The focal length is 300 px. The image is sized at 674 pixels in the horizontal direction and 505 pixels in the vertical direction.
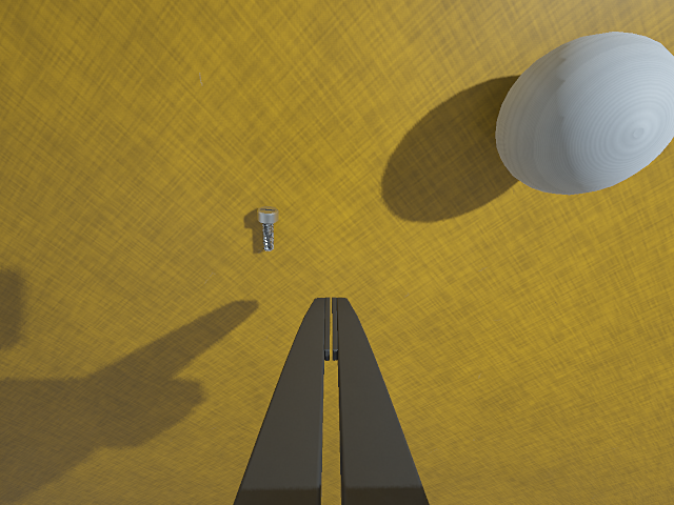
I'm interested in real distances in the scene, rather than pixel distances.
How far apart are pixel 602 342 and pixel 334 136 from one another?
238 mm

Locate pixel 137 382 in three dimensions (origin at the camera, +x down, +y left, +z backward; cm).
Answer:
(10.4, 16.0, -24.5)

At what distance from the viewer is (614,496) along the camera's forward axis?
1.101 ft

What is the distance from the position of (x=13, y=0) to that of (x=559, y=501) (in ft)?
1.915

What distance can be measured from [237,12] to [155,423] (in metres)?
0.316

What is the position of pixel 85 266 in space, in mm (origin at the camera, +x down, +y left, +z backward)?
(9, 156, -189)

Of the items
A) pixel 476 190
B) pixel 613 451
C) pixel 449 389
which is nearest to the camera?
pixel 476 190

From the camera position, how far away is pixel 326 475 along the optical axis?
12.48 inches

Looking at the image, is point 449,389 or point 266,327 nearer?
point 266,327

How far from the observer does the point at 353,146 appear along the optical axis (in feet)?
0.500

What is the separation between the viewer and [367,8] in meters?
0.125

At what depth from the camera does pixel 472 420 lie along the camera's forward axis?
10.52 inches

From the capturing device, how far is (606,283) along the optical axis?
19.3cm

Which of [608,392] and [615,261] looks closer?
[615,261]

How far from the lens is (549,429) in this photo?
273mm

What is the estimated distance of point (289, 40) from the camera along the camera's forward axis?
131 mm

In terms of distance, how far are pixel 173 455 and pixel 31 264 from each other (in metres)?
0.223

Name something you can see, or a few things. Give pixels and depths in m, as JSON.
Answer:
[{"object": "ball", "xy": [589, 114], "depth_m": 0.096}, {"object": "bolt", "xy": [268, 220], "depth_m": 0.161}]
